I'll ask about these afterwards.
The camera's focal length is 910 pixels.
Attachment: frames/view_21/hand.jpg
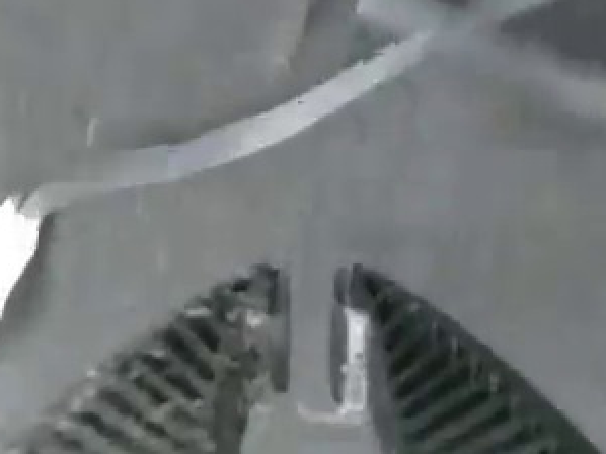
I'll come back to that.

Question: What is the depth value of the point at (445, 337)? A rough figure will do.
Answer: 11 centimetres.

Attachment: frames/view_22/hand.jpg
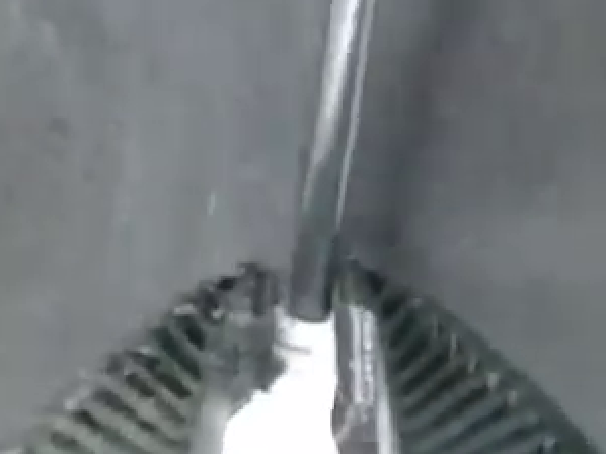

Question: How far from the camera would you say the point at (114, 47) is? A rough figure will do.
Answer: 14 centimetres.

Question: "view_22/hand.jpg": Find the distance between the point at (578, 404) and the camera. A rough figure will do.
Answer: 16 centimetres.

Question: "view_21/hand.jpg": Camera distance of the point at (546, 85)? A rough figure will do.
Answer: 14 centimetres.

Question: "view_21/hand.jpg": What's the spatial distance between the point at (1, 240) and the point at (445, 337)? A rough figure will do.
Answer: 11 centimetres.

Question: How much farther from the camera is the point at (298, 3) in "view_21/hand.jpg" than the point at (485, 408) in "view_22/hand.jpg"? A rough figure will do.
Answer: 4 centimetres.

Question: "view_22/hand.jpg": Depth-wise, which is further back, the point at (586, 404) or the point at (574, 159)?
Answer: The point at (586, 404).

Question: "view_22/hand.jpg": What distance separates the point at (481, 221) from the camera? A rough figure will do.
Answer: 14 centimetres.

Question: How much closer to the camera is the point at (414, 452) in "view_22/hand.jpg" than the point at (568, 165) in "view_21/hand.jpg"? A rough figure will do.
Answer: 6 centimetres.

